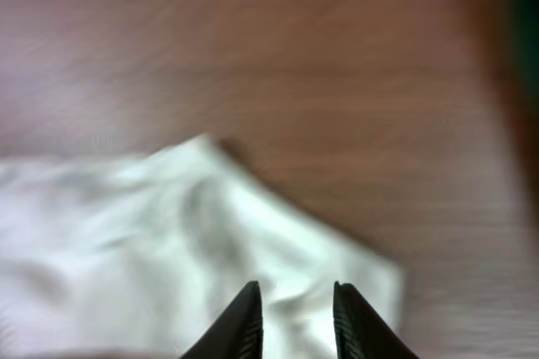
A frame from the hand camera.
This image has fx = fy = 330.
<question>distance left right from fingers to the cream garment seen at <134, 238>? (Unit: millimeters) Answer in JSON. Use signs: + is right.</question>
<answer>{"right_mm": -88}</answer>
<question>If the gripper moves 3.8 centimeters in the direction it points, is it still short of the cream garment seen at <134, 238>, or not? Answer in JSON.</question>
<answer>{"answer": true}</answer>
